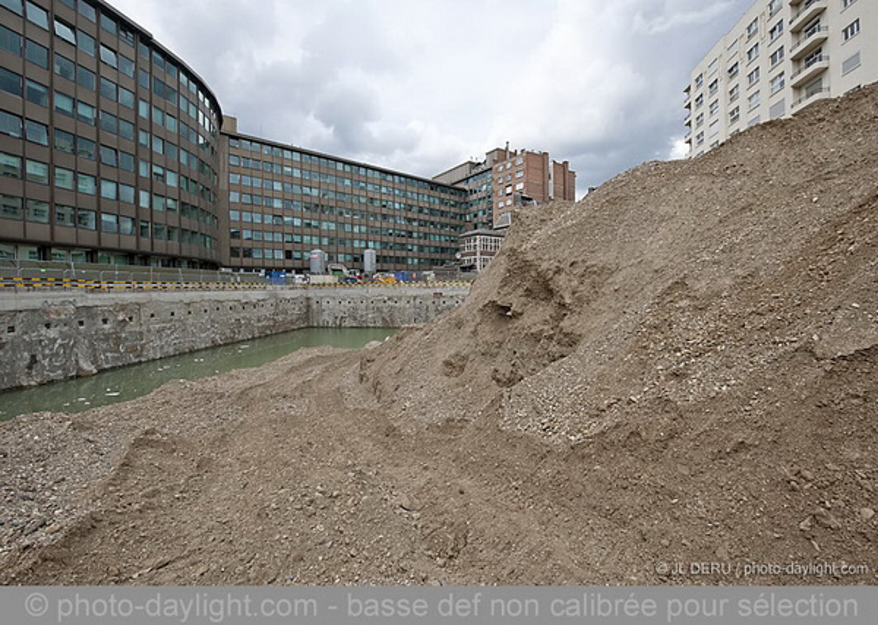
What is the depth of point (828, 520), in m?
3.745
